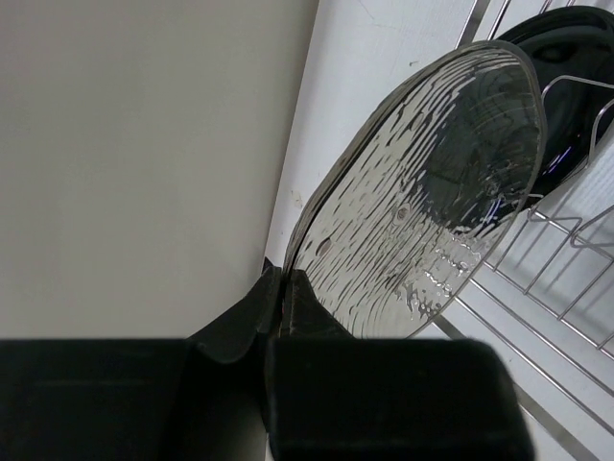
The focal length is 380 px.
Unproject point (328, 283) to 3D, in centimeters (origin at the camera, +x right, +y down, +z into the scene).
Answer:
(1.3, 2.2, 16.9)

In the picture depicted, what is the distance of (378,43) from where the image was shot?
40.4cm

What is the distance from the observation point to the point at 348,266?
17.2 cm

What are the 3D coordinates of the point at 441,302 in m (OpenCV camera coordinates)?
(0.089, 0.042, 0.235)

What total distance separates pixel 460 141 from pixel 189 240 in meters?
0.483

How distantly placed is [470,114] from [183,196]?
43.7cm

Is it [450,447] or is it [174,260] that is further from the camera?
[174,260]

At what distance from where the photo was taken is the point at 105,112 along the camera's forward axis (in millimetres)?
406

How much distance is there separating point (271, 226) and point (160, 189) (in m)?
0.213

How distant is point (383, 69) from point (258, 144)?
21.5cm

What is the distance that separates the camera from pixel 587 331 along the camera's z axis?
0.300 metres

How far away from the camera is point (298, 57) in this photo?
50.4 centimetres

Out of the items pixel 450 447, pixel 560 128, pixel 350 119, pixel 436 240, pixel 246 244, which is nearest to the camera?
pixel 450 447

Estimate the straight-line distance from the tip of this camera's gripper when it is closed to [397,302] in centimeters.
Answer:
9.1

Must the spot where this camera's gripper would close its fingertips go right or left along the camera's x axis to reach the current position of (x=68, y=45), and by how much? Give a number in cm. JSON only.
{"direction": "left", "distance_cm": 21.3}

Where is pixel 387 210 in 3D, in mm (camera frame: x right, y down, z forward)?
(39, -10, 166)

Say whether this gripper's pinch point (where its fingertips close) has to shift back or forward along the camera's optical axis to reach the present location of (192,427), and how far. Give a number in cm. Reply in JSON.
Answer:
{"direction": "back", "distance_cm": 10.9}

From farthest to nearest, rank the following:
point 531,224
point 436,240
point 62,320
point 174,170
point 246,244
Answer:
point 246,244, point 62,320, point 174,170, point 531,224, point 436,240

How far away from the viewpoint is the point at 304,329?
84mm

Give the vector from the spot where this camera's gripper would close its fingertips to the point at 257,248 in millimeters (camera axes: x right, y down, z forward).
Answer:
(-71, 9, 538)

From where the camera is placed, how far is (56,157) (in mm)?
402

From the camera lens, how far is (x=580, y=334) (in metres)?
0.302

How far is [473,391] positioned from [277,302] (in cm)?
8.0

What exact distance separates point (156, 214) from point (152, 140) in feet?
0.360

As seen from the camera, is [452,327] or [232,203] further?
[232,203]

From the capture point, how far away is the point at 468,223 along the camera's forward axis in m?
0.208

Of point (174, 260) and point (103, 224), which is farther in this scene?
point (174, 260)
